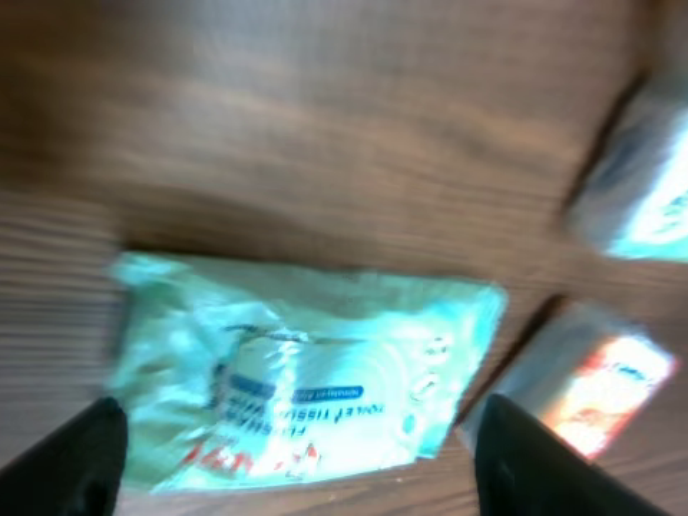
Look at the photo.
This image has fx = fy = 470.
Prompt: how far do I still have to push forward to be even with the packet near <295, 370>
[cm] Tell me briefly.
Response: Along the tool axis, the packet near <295, 370> sits beyond the tool tip by 3.6 cm.

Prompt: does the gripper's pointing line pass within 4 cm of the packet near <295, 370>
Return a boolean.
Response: True

